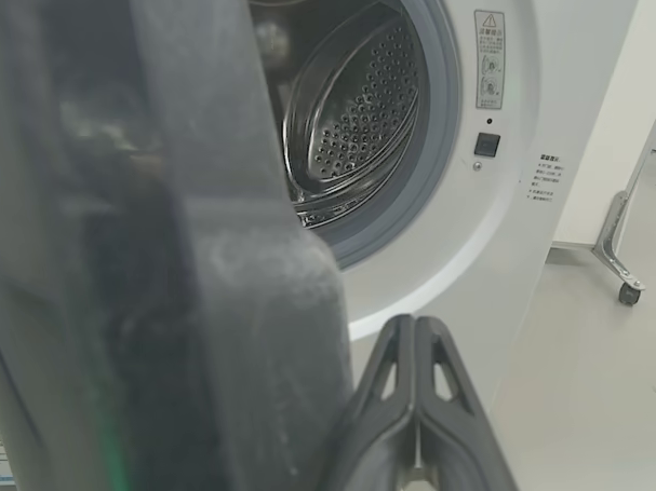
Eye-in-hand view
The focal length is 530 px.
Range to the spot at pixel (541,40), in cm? Around 39.1 centimeters
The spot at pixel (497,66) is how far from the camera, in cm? Around 40.4 centimeters
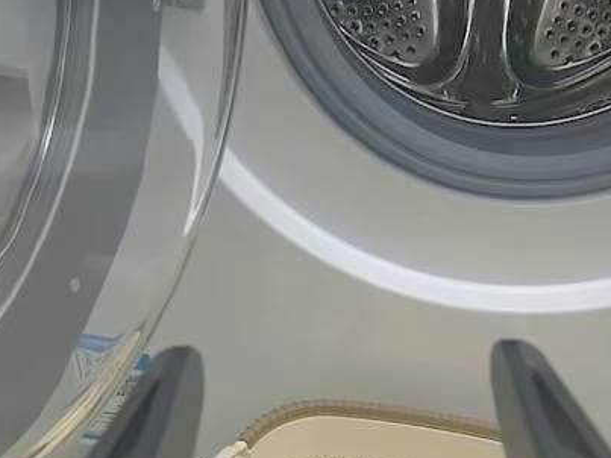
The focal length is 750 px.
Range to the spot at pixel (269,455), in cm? Around 46.5 centimeters
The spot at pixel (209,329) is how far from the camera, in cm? Around 48.6 centimeters
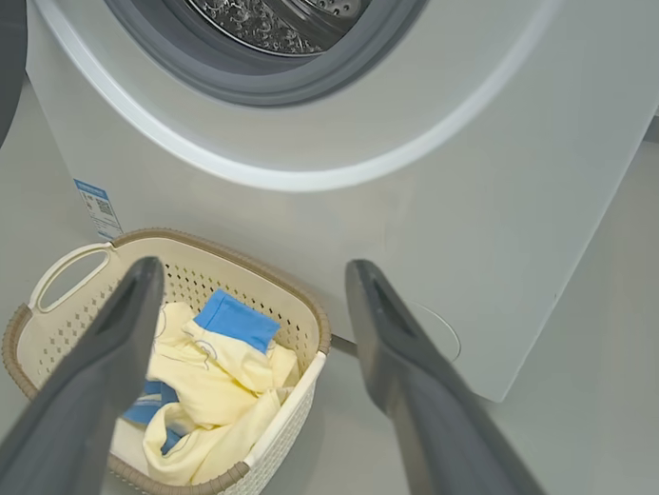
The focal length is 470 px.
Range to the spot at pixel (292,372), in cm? Around 42.8 centimeters
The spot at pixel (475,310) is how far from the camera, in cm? Around 40.7 centimeters
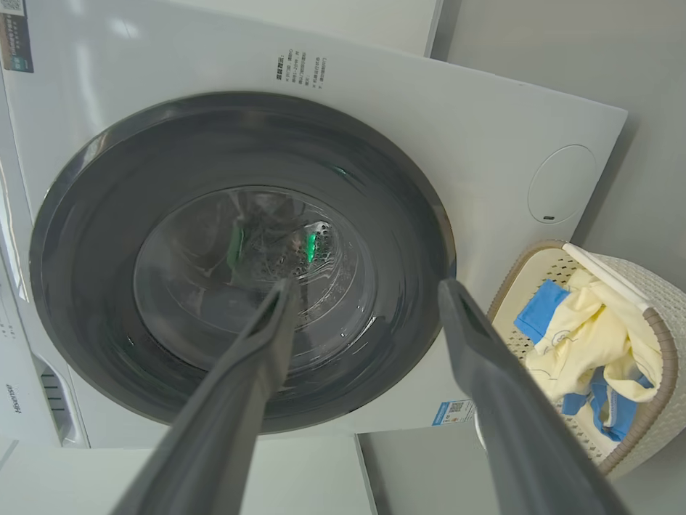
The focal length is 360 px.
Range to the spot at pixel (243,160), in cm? Around 32.0 centimeters
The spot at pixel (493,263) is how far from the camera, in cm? Around 46.1 centimeters
